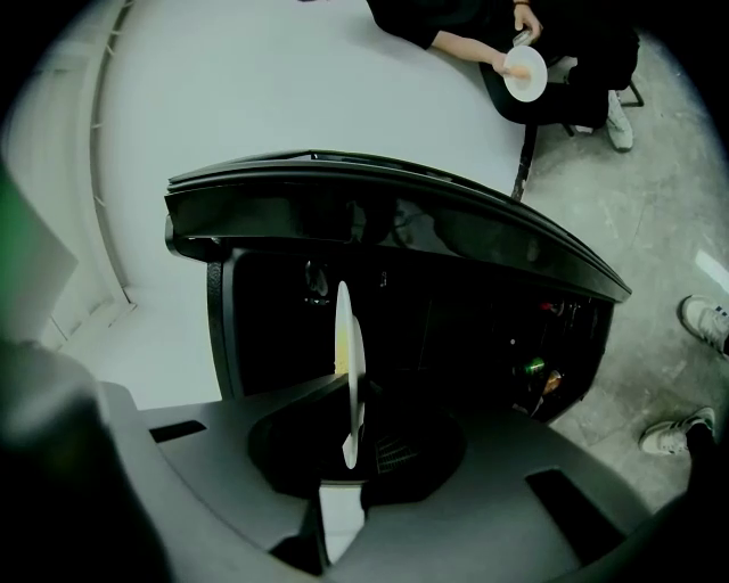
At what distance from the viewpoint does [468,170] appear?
0.562m

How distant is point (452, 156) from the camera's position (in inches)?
21.30

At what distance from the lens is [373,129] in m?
0.493

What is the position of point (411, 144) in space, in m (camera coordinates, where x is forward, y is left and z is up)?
(0.521, -0.175, 0.541)

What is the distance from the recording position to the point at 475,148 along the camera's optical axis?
0.537 meters

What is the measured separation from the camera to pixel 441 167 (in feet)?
1.829

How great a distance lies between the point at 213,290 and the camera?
0.141 meters

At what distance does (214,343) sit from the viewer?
145mm

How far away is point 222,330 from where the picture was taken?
14.8cm

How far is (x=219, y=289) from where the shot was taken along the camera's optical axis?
143mm
